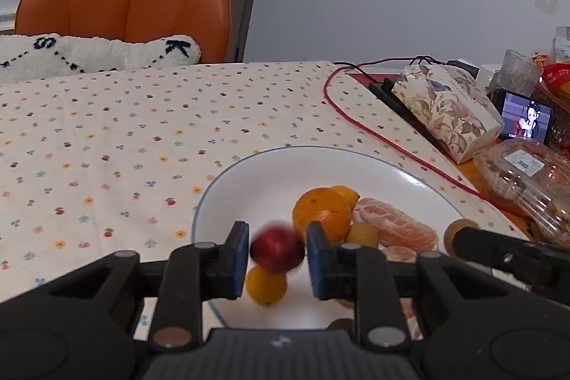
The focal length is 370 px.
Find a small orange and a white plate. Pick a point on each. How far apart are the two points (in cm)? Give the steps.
Small orange: at (324, 206), depth ≈ 24.4 cm
White plate: at (258, 190), depth ≈ 26.8 cm
Difference across the image ≈ 4.6 cm
Depth difference = 26.8 - 24.4 = 2.4 cm
Total distance = √(difference across the image² + depth difference²) = √(4.6² + 2.4²) = 5.2 cm
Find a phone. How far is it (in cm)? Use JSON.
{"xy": [526, 117], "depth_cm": 51.2}
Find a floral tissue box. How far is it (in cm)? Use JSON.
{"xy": [444, 97], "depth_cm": 42.2}
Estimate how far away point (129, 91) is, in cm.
40.0
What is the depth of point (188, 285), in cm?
8.1
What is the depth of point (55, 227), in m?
0.223
